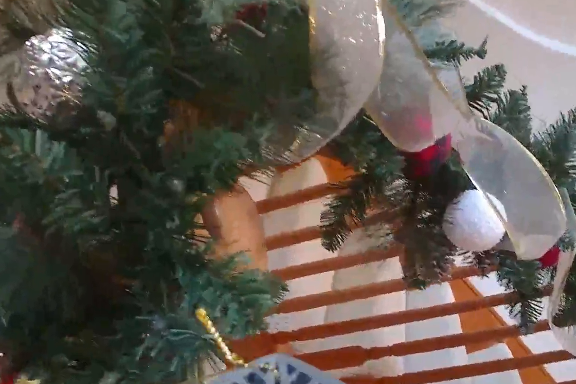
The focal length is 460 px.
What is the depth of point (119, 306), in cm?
33.4
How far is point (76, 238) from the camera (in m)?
0.295
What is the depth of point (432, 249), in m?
0.537
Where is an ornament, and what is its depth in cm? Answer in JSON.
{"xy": [472, 224], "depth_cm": 49.1}
